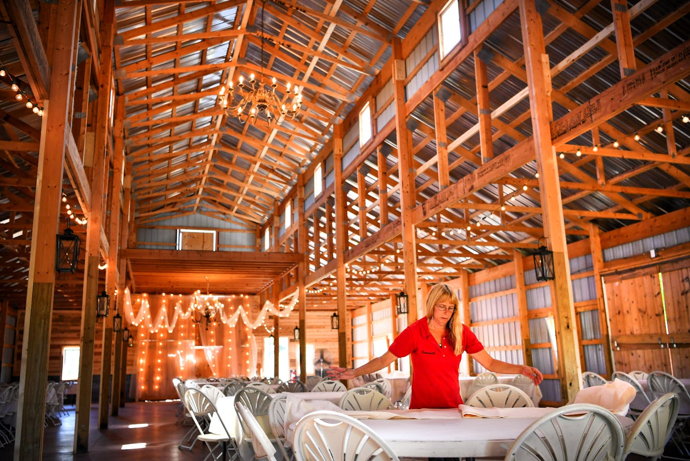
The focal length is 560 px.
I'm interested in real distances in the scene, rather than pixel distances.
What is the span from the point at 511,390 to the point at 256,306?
22.0m

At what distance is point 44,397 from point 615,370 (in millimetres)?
11622

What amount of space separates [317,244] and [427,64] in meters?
8.17

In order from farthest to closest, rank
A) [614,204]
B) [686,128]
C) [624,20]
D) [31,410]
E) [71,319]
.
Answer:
[71,319] → [614,204] → [686,128] → [624,20] → [31,410]

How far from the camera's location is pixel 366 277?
20234 mm

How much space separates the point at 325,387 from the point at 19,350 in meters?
17.8

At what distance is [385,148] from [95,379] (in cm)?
1656

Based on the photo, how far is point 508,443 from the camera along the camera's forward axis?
250 centimetres

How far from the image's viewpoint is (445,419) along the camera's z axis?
9.72ft

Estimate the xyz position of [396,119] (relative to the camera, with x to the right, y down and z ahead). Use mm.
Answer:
(1078, -2346, 11719)

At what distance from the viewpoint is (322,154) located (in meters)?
17.2

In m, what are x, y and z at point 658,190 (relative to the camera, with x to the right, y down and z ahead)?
(5.50, -0.70, 9.75)

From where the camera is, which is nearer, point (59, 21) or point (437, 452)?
point (437, 452)

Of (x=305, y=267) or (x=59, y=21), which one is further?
(x=305, y=267)

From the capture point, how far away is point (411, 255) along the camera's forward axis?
34.4ft

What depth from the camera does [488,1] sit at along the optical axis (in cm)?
896

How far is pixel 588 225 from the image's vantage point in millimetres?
13109

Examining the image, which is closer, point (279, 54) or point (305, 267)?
point (279, 54)

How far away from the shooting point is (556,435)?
8.13 ft

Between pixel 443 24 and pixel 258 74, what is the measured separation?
6802 millimetres

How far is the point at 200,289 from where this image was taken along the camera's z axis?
2269 centimetres

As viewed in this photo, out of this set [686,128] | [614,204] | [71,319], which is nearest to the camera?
[686,128]

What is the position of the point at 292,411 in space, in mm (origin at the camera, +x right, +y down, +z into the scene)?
(-294, 1020, 3131)
